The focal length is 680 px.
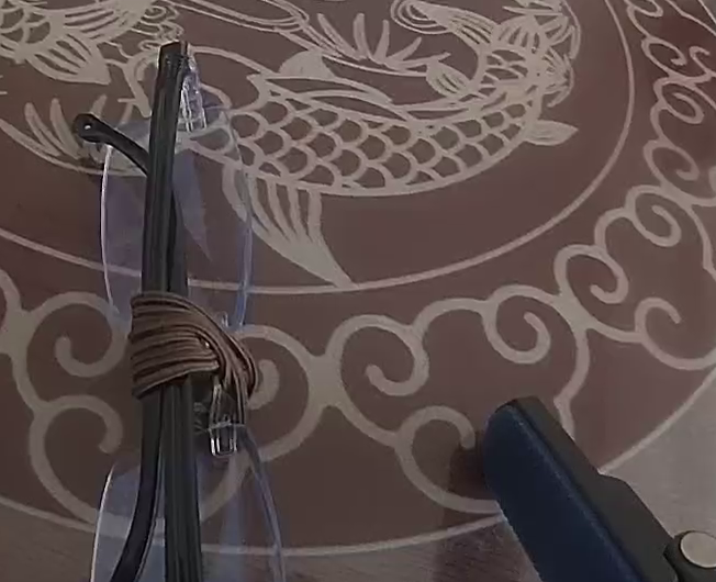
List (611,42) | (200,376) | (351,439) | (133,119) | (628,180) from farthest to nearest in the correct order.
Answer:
1. (611,42)
2. (628,180)
3. (133,119)
4. (351,439)
5. (200,376)

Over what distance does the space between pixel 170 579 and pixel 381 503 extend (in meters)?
0.048

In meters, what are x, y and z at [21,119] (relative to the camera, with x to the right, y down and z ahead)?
(-0.078, -0.040, 0.141)

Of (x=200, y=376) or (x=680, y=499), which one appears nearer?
(x=200, y=376)

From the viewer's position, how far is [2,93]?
144 mm

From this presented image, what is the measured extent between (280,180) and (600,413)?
3.37 inches

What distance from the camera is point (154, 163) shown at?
4.30 inches

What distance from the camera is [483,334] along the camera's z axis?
13.8 cm

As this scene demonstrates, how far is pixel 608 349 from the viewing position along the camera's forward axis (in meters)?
0.142

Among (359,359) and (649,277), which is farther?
(649,277)

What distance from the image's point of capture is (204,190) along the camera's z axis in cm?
14.2

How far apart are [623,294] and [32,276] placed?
0.129 metres

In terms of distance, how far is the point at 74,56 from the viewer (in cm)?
15.4

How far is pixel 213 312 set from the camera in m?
0.128

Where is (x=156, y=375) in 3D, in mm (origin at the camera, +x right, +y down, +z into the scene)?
(-27, 12, 91)

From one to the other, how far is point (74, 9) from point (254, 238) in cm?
9.1

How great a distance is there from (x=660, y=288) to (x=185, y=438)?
0.119 meters

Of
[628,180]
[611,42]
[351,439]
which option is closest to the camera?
[351,439]

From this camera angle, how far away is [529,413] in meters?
0.111

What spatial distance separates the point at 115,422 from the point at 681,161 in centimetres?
16.2

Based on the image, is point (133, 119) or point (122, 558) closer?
point (122, 558)

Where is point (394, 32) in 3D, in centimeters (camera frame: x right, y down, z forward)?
(1.2, -7.1, 18.0)

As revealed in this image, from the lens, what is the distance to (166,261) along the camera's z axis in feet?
0.332
